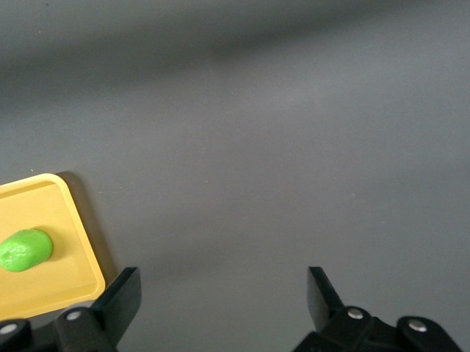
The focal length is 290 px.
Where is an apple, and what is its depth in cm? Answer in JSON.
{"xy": [26, 251], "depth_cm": 50.6}
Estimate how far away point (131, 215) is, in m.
0.563
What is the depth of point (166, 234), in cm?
57.0
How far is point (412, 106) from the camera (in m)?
0.539
